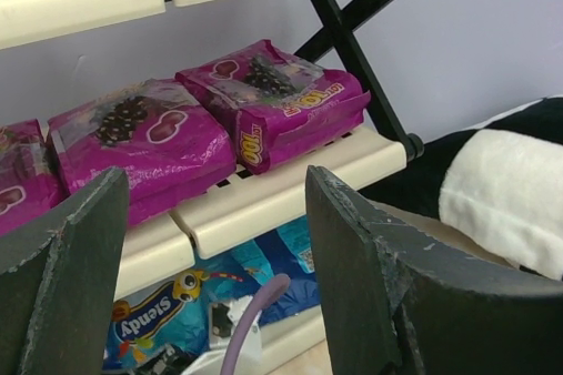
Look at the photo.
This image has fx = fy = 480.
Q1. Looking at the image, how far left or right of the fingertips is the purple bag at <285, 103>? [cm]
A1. Estimate: 6.2 cm right.

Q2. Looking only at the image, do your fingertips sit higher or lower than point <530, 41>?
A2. The fingertips are lower in the image.

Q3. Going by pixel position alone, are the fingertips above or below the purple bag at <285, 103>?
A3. In the photo, the fingertips are below the purple bag at <285, 103>.

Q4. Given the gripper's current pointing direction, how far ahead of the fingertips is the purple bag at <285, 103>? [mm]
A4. 210 mm more.

